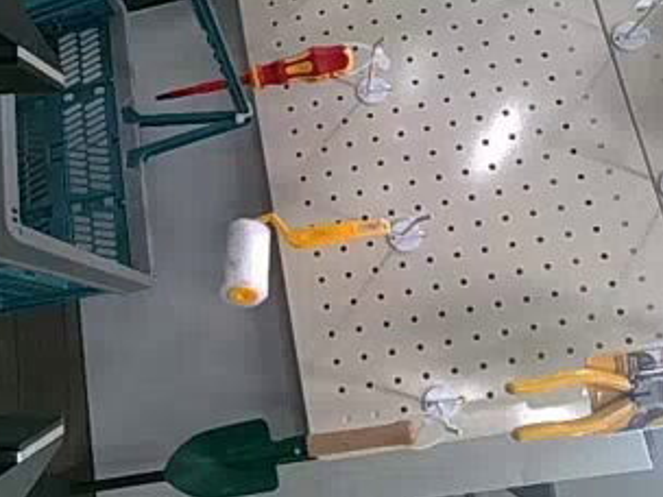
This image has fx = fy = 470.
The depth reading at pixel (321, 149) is 21.1 inches.
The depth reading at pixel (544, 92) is 21.2 inches.
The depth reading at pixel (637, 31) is 21.5 inches.
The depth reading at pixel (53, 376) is 18.8 inches.
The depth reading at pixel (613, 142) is 20.7 inches.
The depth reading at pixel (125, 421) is 20.6 inches.
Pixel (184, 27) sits 23.9 inches from the camera.
